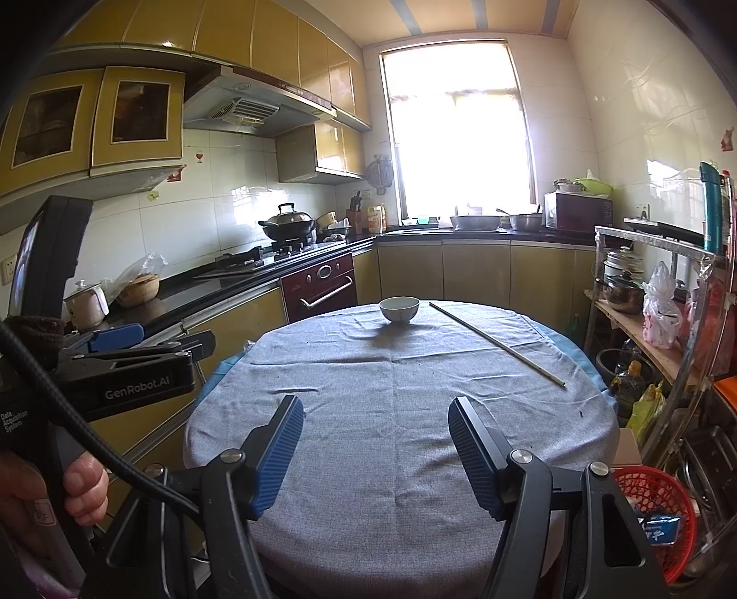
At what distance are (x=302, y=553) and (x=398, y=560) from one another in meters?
0.102

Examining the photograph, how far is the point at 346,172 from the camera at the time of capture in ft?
6.152

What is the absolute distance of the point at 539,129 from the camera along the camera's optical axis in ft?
4.975

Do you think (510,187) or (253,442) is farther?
(510,187)

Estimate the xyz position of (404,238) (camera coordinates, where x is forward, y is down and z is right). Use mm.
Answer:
(1731, -547, 202)

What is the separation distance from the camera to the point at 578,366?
0.441 m

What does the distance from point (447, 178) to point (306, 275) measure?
1598 mm

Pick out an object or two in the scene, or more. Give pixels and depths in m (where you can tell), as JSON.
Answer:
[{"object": "white bowl", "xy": [400, 309], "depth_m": 0.749}, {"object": "blue packet", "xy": [661, 525]}, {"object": "long thin stick", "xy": [497, 343], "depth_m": 0.619}, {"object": "grey cloth", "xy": [392, 414], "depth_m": 0.443}]

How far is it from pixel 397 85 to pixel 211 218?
1938mm

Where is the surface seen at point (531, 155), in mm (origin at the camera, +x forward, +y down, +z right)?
(1653, -1322, 1231)

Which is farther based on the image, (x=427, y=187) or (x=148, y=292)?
(x=427, y=187)

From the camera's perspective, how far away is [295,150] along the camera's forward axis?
1.529 m

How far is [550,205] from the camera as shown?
59.92 inches

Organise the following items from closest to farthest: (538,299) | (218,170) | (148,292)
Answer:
1. (148,292)
2. (218,170)
3. (538,299)

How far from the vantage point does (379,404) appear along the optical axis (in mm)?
474

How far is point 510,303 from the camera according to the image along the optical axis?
5.189ft

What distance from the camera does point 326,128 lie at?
1.545 m

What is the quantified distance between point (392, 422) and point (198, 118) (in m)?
1.577
